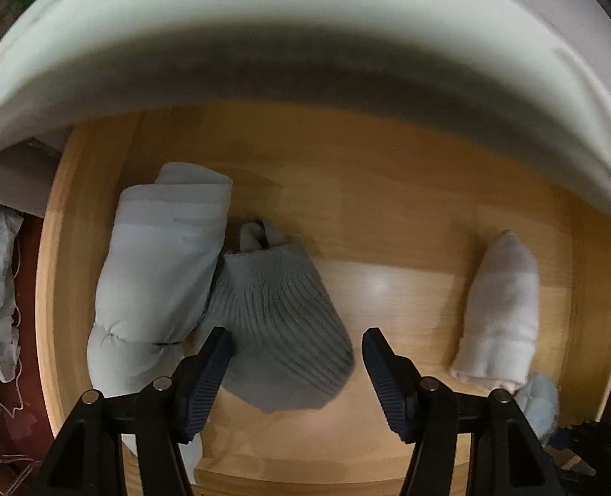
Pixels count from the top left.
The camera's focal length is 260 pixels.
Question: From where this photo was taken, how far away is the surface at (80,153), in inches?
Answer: 3.3 inches.

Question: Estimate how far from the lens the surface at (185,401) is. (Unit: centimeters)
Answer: 6.3 centimeters.

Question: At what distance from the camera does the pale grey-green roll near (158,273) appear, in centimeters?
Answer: 9.7 centimeters.

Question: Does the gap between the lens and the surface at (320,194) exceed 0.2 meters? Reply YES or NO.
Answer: NO.

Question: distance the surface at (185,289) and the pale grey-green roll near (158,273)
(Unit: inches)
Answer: 0.6 inches.

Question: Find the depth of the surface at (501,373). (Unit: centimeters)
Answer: 9.8 centimeters.

